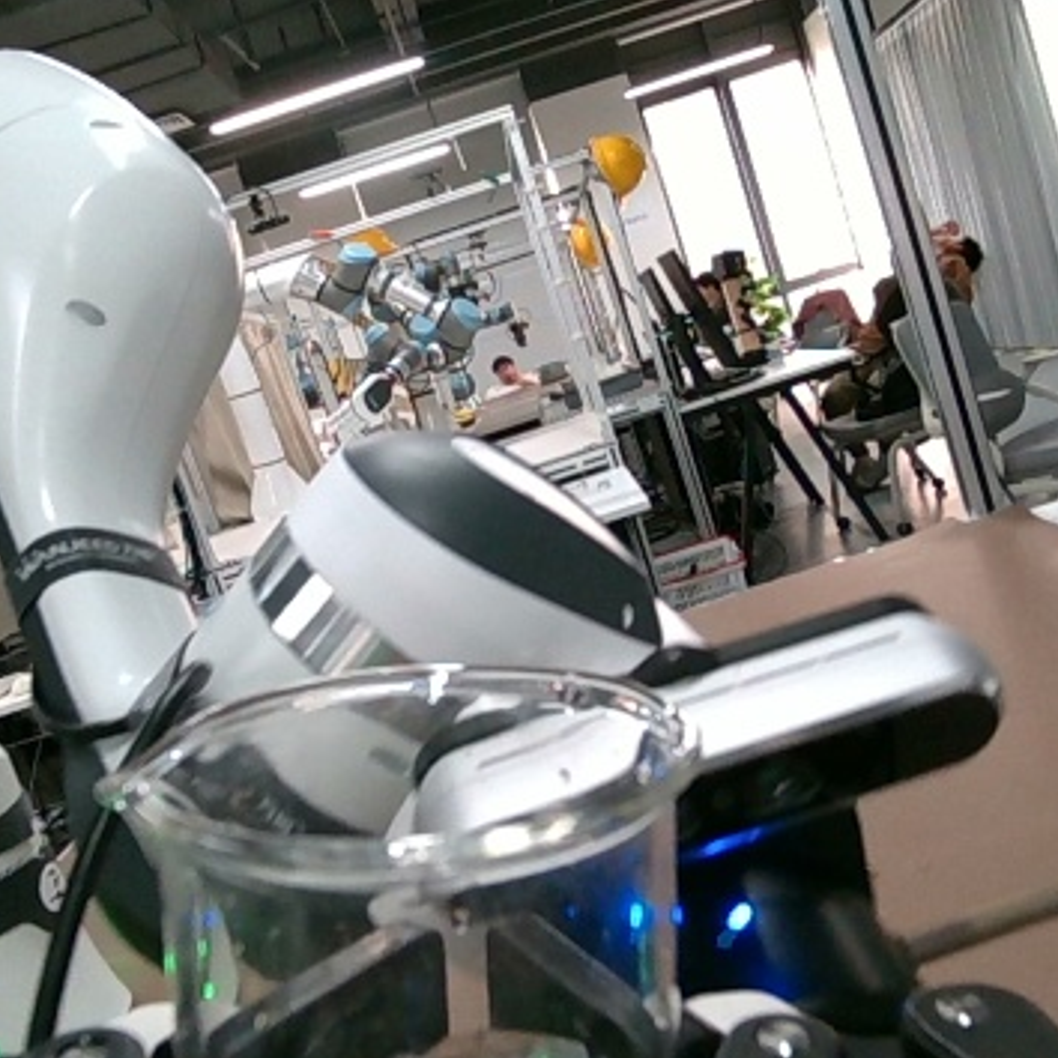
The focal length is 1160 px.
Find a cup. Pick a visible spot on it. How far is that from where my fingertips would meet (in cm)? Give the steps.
Where the fingertips would meet: at (477, 930), depth: about 16.4 cm
Cup: at (416, 862), depth: about 9.9 cm
Forward = object depth - fingertip depth = 9.9 - 16.4 = -6.5 cm
Right of the fingertips: about -0.1 cm
Down from the fingertips: about -2.9 cm
Distance = sqrt(forward^2 + right^2 + down^2) = sqrt((-6.5)^2 + (-0.1)^2 + (-2.9)^2) = 7.1 cm
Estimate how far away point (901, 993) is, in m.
0.24
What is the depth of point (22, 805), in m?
0.81
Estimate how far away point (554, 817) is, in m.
0.11
